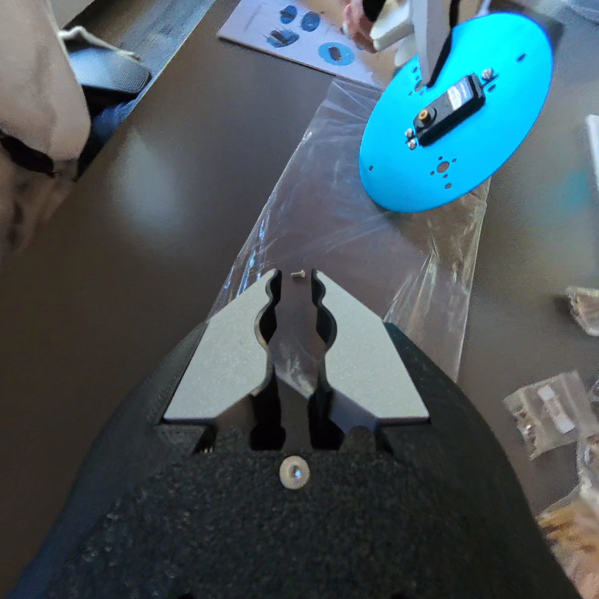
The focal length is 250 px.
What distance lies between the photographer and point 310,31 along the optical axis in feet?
0.923

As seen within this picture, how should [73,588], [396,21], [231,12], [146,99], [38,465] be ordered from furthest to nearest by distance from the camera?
[231,12] → [146,99] → [396,21] → [38,465] → [73,588]

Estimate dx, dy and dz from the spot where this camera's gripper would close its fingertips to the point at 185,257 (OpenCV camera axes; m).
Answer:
(-0.080, -0.015, 0.027)

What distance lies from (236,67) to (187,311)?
0.252 meters

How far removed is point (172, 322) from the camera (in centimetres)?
16.4

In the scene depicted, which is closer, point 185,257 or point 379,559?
point 379,559

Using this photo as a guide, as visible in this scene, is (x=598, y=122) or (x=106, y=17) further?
(x=106, y=17)

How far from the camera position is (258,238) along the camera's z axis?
0.625ft

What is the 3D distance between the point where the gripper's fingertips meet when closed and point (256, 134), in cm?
15.5

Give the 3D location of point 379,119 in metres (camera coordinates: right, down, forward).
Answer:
(0.066, -0.149, 0.208)

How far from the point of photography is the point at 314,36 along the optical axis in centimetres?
27.9

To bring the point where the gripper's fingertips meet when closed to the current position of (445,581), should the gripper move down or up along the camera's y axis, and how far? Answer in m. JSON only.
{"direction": "down", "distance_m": 0.057}

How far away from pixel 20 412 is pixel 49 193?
18.9cm

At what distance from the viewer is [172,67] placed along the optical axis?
0.785ft

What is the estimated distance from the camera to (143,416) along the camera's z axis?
0.064 meters

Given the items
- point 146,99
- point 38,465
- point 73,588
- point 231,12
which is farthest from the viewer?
point 231,12

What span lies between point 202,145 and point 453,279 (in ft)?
0.768

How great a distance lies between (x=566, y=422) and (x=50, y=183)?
0.439 m

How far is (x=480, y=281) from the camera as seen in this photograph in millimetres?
200

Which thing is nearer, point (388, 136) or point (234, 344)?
point (234, 344)

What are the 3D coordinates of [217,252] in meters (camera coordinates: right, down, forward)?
(-0.060, -0.034, 0.183)

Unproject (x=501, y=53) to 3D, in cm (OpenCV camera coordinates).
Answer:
(11.8, -14.4, 14.7)

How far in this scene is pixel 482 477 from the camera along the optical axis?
5.2 centimetres

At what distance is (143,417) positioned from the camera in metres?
0.063

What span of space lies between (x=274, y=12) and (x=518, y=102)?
0.985 feet

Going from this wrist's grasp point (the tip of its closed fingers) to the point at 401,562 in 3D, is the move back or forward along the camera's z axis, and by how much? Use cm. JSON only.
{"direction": "back", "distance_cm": 11.3}

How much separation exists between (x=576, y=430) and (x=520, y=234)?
0.505ft
